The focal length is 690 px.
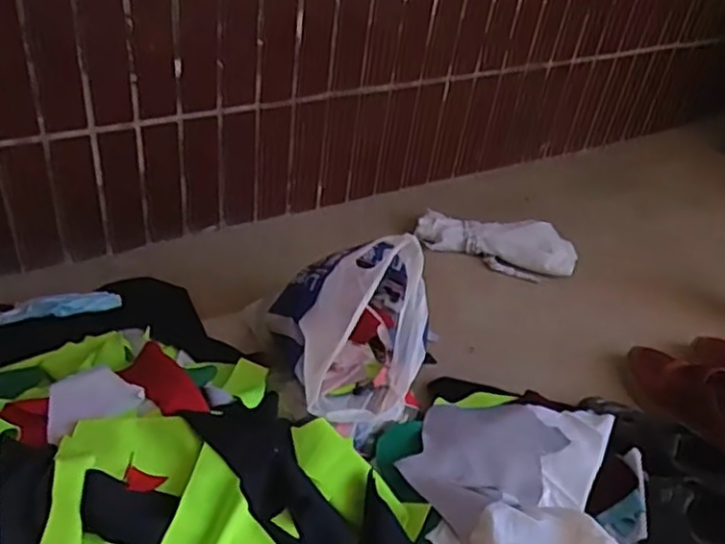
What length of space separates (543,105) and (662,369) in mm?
684

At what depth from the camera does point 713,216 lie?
55.54 inches

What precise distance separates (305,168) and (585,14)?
64.9 cm

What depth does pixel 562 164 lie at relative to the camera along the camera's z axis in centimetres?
156.8

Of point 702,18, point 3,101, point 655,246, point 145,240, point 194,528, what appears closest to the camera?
point 194,528

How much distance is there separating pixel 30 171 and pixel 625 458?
93.1 cm

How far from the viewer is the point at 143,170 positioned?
1.12 meters

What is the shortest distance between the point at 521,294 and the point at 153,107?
0.71m

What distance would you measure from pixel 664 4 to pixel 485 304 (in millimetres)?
781

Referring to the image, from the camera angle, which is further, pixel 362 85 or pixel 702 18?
pixel 702 18

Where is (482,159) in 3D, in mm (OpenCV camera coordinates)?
(257, -242, 1478)

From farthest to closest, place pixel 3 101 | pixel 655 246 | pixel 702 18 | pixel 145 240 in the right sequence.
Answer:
pixel 702 18 → pixel 655 246 → pixel 145 240 → pixel 3 101

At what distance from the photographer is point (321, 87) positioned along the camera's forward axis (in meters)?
1.18

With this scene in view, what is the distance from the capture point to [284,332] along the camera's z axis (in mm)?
941

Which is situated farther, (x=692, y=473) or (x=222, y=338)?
(x=222, y=338)

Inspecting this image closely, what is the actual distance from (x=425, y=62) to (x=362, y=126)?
0.16 meters

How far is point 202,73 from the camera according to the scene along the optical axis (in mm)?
1065

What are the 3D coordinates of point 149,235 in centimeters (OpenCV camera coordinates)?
(-36.8, -6.2, 119.1)

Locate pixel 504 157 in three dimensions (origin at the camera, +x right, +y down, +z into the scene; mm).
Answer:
(312, -253, 1516)

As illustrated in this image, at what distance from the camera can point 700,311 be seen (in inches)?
48.57

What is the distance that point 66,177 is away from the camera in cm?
106.3

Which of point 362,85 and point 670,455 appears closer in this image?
point 670,455

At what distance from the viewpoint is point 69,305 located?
1032 mm
